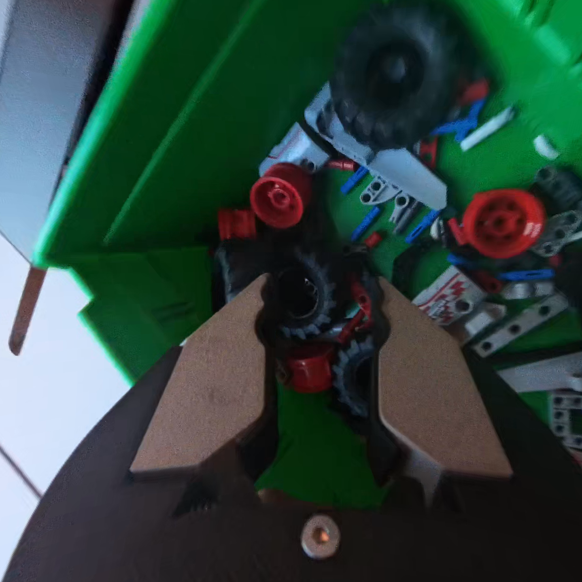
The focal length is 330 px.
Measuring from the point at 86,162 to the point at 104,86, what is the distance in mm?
173

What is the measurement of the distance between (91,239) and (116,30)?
0.175m

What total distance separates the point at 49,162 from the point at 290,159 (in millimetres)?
235

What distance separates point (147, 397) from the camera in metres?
0.080

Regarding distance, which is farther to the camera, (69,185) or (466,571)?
(69,185)

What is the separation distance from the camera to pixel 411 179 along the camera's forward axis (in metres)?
0.168

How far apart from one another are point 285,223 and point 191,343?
0.105 meters

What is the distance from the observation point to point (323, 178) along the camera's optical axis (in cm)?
19.5

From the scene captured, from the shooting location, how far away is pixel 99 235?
177mm

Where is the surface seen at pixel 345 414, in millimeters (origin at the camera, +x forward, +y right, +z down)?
(207, 38, 83)

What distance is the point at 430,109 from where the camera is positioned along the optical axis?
142 millimetres

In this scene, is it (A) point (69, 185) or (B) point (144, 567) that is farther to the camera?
(A) point (69, 185)

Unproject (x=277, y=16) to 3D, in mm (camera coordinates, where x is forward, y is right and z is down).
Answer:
(136, -3, -106)

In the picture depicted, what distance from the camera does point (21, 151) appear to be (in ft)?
1.056

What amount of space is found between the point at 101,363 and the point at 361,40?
0.330 m

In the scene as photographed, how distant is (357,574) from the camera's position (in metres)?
0.043

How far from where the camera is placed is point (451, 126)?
0.518ft

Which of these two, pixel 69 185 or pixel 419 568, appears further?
pixel 69 185

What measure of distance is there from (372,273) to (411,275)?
0.022 metres

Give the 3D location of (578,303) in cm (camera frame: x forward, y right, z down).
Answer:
(13.7, 13.4, 0.6)

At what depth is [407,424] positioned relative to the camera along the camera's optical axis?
6.7cm
